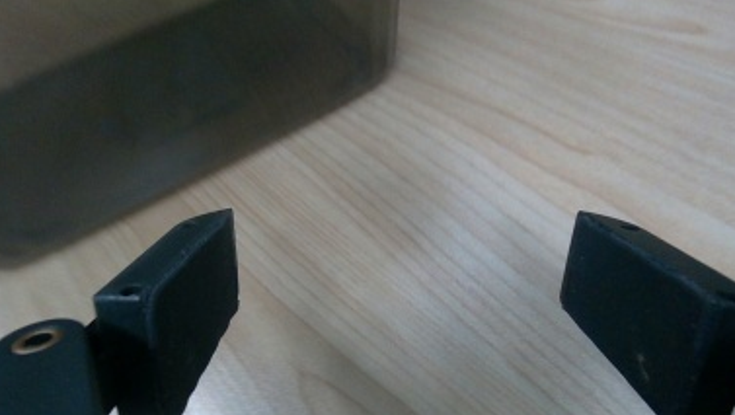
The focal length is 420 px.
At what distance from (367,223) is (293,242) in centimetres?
2.8

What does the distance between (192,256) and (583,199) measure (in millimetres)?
134

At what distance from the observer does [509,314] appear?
0.131 m

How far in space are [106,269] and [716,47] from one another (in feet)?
0.872

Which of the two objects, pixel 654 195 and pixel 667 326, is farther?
pixel 654 195

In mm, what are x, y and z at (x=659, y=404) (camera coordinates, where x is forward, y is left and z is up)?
(68, -47, -32)

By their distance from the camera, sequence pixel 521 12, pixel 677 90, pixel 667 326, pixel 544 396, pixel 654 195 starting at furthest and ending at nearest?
pixel 521 12 → pixel 677 90 → pixel 654 195 → pixel 544 396 → pixel 667 326

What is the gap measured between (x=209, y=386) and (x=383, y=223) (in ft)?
0.254

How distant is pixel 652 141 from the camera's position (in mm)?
162

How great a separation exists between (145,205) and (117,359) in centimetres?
12.2

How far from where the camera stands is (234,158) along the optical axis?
0.177 m

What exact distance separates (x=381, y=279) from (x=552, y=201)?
2.65 inches

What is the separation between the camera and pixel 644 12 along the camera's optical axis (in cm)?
20.5

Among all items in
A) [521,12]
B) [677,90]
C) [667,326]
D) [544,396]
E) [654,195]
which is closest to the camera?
[667,326]

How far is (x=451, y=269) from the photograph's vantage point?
0.461 feet

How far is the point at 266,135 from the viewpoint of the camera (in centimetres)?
18.3

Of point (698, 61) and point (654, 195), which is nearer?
point (654, 195)

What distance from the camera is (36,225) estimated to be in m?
0.157

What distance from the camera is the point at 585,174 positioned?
0.514ft

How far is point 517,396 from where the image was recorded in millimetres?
117

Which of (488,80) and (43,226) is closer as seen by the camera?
(43,226)

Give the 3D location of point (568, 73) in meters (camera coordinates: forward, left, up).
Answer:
(0.187, -0.087, 0.058)

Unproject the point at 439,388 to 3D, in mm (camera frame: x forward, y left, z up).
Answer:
(120, -21, -52)
